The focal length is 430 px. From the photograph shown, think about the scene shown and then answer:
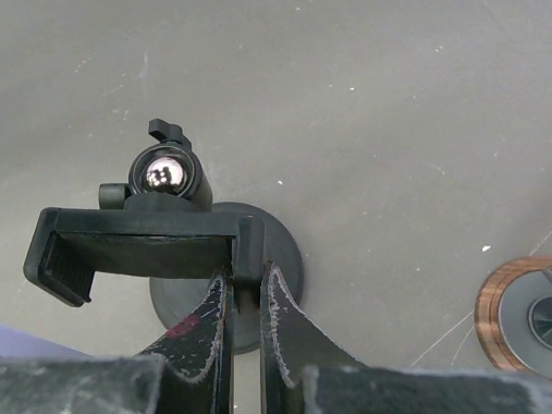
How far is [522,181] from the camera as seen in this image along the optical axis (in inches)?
12.99

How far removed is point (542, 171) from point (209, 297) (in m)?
0.32

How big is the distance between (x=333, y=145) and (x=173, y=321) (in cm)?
18.6

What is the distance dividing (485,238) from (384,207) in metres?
0.07

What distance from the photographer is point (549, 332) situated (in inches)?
10.85

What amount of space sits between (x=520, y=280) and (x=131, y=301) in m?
0.28

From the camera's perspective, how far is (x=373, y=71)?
37.7 centimetres

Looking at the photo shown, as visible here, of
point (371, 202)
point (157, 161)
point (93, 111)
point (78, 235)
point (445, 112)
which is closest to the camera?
point (78, 235)

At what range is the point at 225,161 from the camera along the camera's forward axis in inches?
13.96

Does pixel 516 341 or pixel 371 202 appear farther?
pixel 371 202

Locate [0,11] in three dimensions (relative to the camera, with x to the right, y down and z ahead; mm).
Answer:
(-291, -207, 443)

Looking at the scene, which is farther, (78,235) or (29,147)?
(29,147)

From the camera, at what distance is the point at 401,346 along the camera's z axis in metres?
0.29

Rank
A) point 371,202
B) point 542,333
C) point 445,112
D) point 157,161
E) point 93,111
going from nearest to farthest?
point 157,161 → point 542,333 → point 371,202 → point 445,112 → point 93,111

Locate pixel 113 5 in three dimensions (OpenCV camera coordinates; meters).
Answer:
(-0.165, -0.204, 0.431)

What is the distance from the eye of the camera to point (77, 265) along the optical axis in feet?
0.46

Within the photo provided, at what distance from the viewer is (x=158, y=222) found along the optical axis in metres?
0.13

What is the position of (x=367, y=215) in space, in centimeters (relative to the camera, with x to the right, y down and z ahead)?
(7.0, 0.6, 32.9)

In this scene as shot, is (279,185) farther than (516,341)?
Yes

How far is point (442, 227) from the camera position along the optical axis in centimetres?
32.1

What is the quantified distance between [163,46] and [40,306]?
10.12 inches

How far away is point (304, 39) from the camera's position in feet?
1.30

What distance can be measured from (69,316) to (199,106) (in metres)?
0.20
